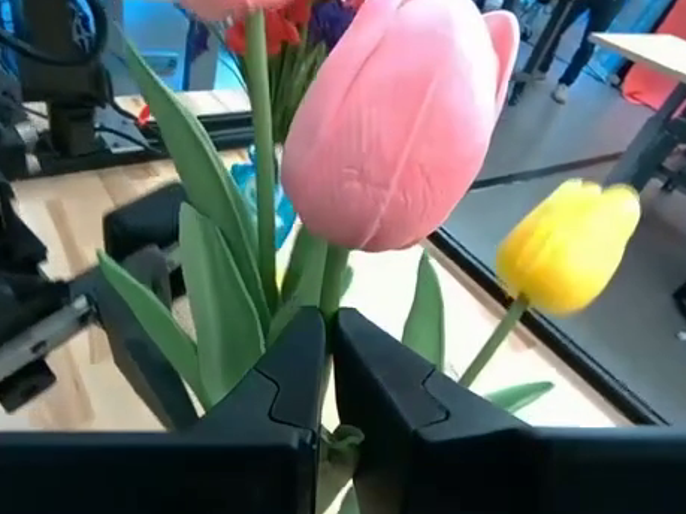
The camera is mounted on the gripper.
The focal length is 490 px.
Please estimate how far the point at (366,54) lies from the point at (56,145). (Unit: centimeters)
58.7 cm.
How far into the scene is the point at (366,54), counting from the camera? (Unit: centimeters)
9.2 cm.
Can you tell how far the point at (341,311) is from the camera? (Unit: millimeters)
102 mm.
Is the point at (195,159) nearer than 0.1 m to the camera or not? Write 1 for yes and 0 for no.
0
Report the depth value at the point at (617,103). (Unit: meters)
4.445 m.
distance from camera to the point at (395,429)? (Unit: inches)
2.6 in.
